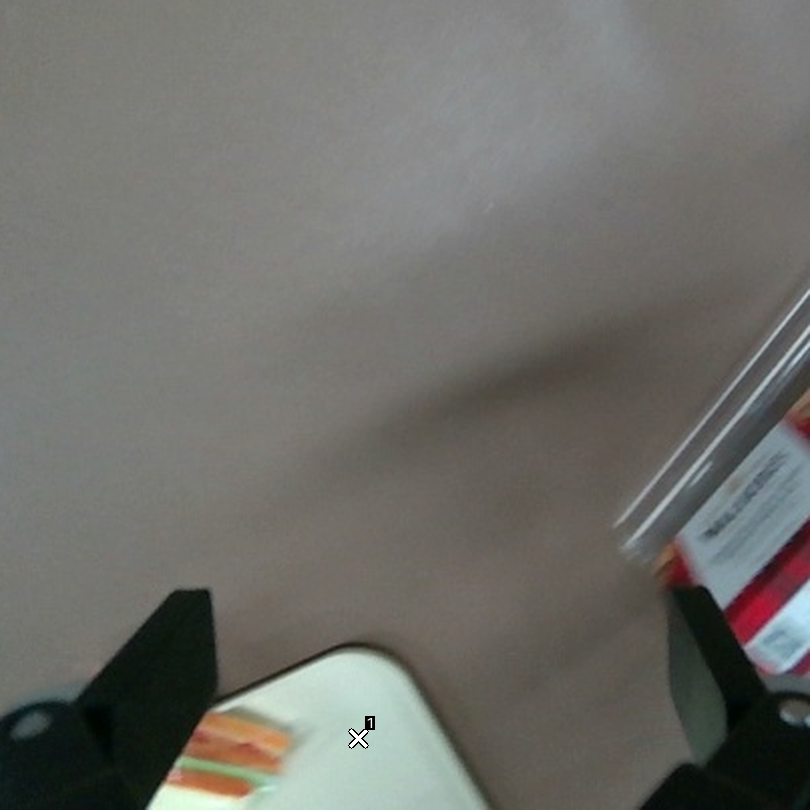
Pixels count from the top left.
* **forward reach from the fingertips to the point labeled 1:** 254 mm
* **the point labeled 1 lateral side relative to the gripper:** left
